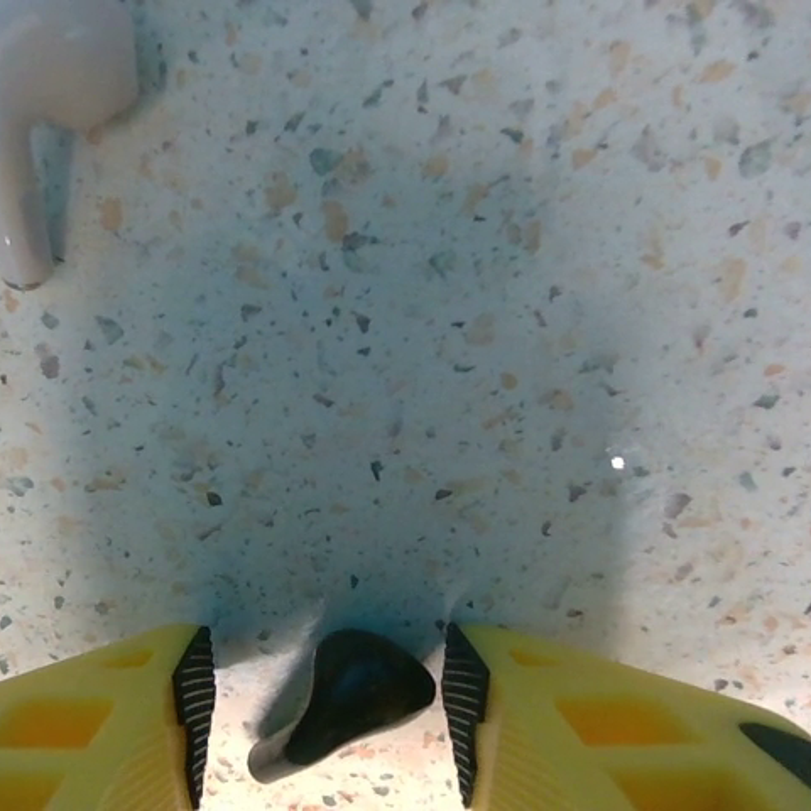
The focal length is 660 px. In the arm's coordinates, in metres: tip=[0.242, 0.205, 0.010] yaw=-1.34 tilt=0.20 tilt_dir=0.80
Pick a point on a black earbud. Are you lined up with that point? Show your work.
Black earbud: pixel (353, 690)
Where the gripper would land: (328, 657)
Error right in the image ≈ 0.004 m
Error up in the image ≈ 0.001 m
Image right, in the arm's axes = (cos(yaw), sin(yaw)) = (cos(-1.34), sin(-1.34)) = (0.229, -0.973)
Image up, in the arm's axes = (-sin(yaw), cos(yaw)) = (0.973, 0.229)
Move = error right * image right + error up * image up = 0.004 * (0.229, -0.973) + 0.001 * (0.973, 0.229) = (0.002, -0.004) m
New position = tip + move = (0.242, 0.205) + (0.002, -0.004) = (0.244, 0.201) m
Length of the move = sqrt(0.002^2 + (-0.004)^2) = 0.004 m
Lined up (within 0.02 m)? 0.004 < 0.02, so yes
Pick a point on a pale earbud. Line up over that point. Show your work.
Pale earbud: pixel (29, 103)
Where the gripper would land: (328, 657)
Error right in the image ≈ -0.028 m
Error up in the image ≈ 0.070 m
Image right, in the arm's axes = (cos(yaw), sin(yaw)) = (cos(-1.34), sin(-1.34)) = (0.229, -0.973)
Image up, in the arm's axes = (-sin(yaw), cos(yaw)) = (0.973, 0.229)
Move = error right * image right + error up * image up = -0.028 * (0.229, -0.973) + 0.070 * (0.973, 0.229) = (0.062, 0.043) m
New position = tip + move = (0.242, 0.205) + (0.062, 0.043) = (0.304, 0.248) m
Length of the move = sqrt(0.062^2 + 0.043^2) = 0.075 m
Lined up already (within 0.02 m)? 0.075 >= 0.02, so no
